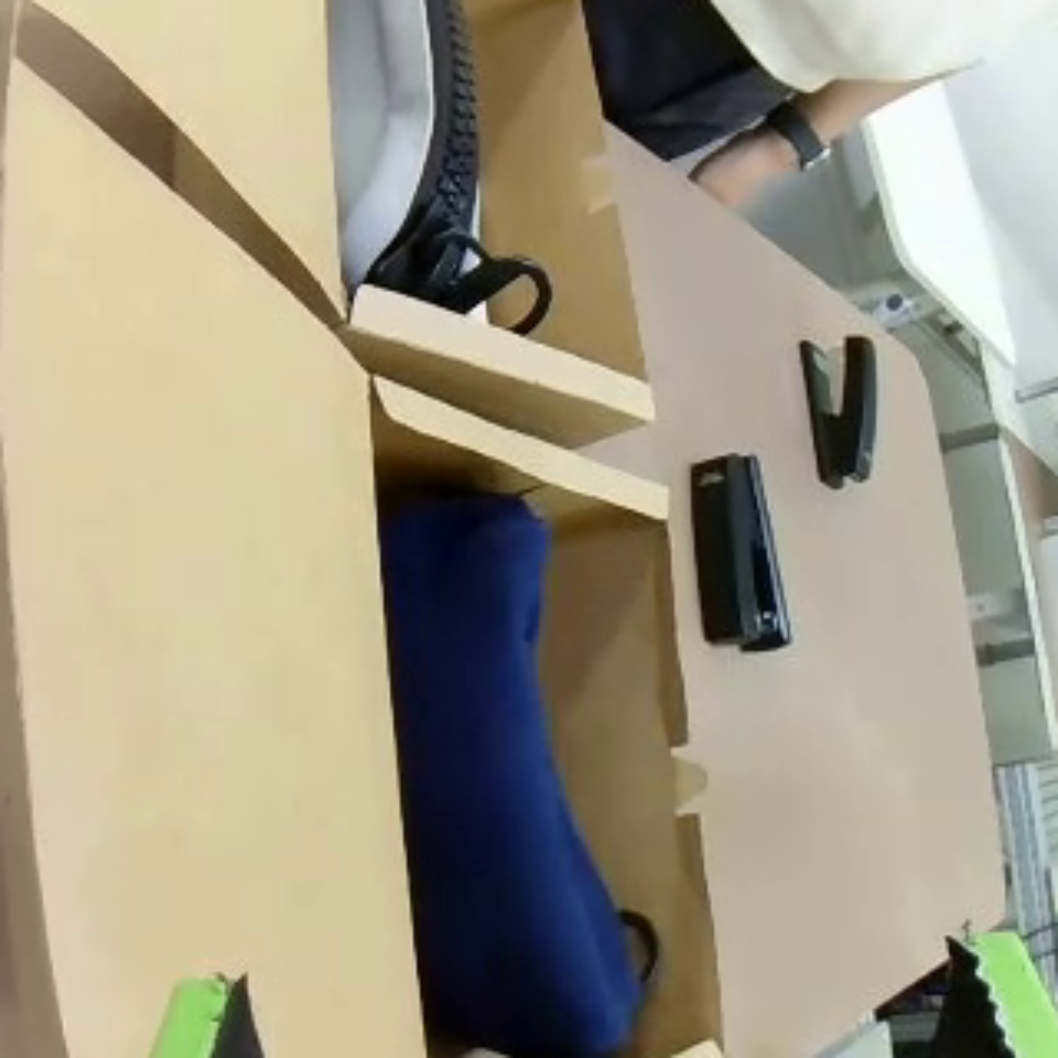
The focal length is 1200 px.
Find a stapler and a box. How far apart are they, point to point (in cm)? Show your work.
Stapler: at (732, 533), depth: about 70.9 cm
Box: at (190, 454), depth: about 23.4 cm
Gap in the image plane: about 19.2 cm
Depth gap = 70.9 - 23.4 = 47.5 cm
Distance = sqrt(gap in the image plane^2 + depth gap^2) = sqrt(19.2^2 + 47.5^2) = 51.2 cm
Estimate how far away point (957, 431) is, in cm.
218.8
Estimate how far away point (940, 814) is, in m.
1.006
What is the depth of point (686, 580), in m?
0.691
